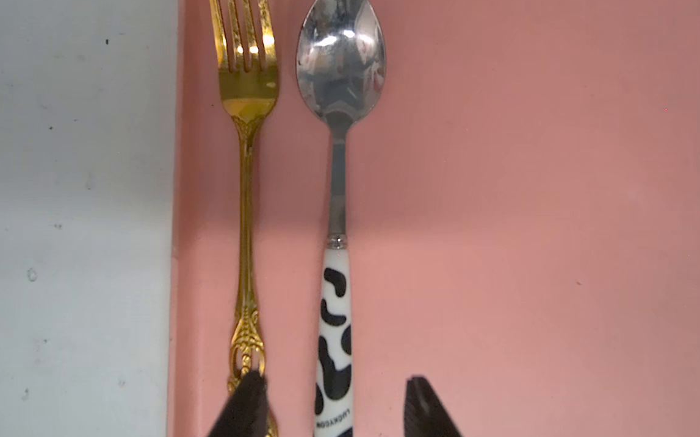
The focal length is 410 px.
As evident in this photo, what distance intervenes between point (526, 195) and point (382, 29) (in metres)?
0.09

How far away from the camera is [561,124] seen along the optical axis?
0.17 m

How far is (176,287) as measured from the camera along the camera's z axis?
6.75 inches

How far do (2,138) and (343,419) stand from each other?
190 mm

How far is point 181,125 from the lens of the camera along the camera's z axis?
17.2 cm

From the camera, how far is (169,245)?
0.597 ft

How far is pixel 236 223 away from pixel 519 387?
133 millimetres

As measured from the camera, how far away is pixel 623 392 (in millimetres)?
179

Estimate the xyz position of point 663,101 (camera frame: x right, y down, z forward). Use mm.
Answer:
(131, -47, 171)

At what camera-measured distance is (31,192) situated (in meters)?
0.18

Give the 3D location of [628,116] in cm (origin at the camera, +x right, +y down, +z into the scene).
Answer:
(11.7, -4.1, 17.2)

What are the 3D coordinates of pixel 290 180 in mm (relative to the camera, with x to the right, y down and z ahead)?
(-26, -16, 177)

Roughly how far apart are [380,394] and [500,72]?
0.14 m

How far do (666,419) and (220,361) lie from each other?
0.18 metres

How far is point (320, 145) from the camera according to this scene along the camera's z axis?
0.18 metres

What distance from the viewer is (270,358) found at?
0.18 metres

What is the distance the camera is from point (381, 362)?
0.18 m

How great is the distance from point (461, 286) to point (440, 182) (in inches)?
1.62
